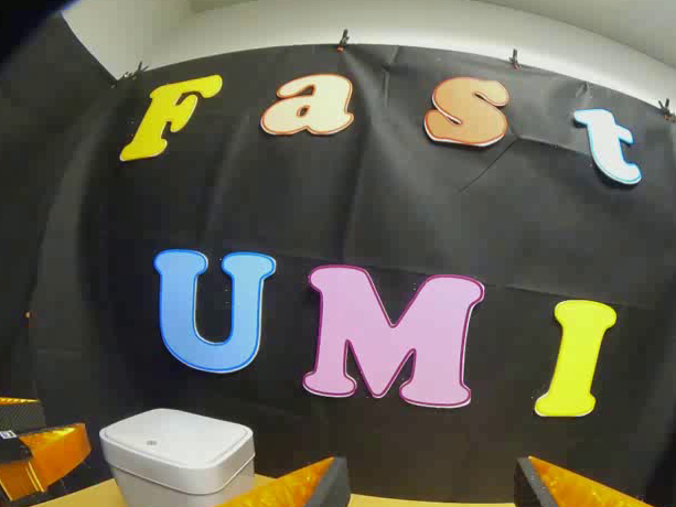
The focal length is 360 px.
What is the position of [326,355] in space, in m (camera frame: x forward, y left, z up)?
(0.702, 0.028, -0.235)

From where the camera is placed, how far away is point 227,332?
754 millimetres

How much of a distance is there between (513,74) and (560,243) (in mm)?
609

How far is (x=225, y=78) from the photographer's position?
0.870 m

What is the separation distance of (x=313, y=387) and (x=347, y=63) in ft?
3.116

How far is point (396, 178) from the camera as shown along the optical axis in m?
0.743

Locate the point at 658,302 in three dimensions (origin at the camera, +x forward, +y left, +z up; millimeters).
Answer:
(571, -743, -98)

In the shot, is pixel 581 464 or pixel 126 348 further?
pixel 126 348

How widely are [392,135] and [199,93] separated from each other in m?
0.587

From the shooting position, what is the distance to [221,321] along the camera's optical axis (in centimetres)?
75.9

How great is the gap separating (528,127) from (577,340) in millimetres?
604

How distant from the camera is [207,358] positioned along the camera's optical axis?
2.452ft

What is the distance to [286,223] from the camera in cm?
77.9

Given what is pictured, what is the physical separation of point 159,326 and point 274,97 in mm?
711

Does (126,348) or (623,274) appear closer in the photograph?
(623,274)

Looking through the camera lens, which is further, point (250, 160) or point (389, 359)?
point (250, 160)

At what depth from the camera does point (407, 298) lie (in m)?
0.682

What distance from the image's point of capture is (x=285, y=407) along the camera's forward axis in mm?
714

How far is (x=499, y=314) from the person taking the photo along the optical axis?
0.644 meters

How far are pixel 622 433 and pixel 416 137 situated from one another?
0.946m

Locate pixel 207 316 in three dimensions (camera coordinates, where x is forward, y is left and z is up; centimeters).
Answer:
(76.2, 30.3, -14.9)
